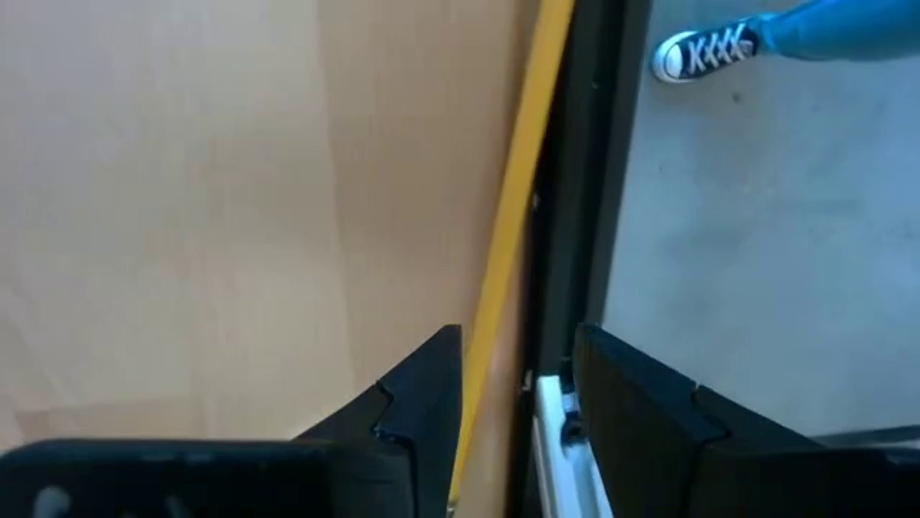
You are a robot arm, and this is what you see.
Input: Which way is the black frame rail @ x=577, y=171 from the fingertips, left or right, and how far (centimeters)? Spell it out.
Output: right: two centimetres
Input: how far do the fingers have to go forward to get to the black frame rail @ x=577, y=171
In centimeters, please. Spell it out.
Output: two centimetres
Input: how much up/down does the arm need to go, in the gripper's frame, to face the black frame rail @ x=577, y=171 straight on
In centimeters, please. Spell it out.
Output: up: four centimetres
